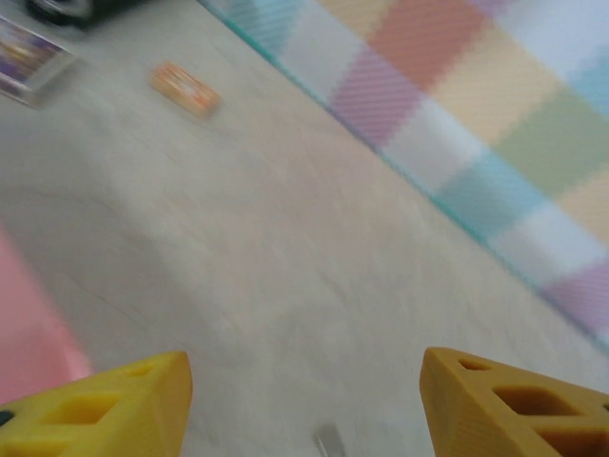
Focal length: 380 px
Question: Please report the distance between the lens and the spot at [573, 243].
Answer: around 40.1 centimeters

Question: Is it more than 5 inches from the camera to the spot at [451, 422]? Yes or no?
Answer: no

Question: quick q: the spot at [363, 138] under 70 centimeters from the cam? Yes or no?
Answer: yes

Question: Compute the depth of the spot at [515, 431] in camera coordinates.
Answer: around 5.6 centimeters

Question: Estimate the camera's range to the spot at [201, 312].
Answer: around 27.0 centimeters

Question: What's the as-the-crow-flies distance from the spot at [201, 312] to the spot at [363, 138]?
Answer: around 29.4 centimeters

